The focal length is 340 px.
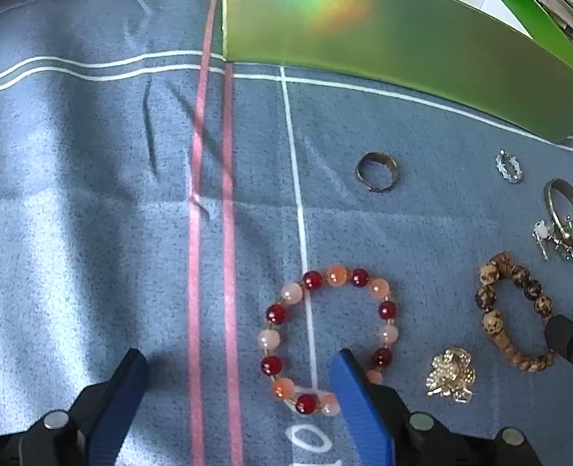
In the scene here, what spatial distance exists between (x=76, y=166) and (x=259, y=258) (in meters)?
0.097

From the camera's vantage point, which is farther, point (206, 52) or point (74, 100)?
point (206, 52)

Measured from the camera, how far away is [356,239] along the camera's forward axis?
0.145 m

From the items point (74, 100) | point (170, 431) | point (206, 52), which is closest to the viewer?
point (170, 431)

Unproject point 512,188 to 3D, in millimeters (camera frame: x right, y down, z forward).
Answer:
(143, -31, 178)

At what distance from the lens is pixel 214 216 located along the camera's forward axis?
0.452 feet

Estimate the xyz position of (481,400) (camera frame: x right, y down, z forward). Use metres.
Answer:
(0.095, 0.074, 0.125)

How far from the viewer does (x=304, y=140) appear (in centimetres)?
16.2

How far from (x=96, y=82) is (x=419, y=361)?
0.720 feet

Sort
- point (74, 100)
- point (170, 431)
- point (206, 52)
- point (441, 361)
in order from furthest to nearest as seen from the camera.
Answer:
point (206, 52), point (74, 100), point (441, 361), point (170, 431)

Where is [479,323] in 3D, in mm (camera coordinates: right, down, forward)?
(94, 40, 140)

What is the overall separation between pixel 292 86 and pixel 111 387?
0.168 metres

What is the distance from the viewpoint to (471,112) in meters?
0.197

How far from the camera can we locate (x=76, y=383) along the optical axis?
0.334 feet

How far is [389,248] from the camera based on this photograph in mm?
146

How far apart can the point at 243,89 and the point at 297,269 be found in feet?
0.334

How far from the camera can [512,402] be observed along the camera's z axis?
12.7 cm

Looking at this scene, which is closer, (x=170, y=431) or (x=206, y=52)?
(x=170, y=431)

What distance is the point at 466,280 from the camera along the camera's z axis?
0.482 feet

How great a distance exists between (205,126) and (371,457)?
151 mm

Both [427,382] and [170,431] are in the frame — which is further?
[427,382]

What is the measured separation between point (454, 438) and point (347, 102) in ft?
0.544

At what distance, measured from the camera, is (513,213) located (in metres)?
0.170
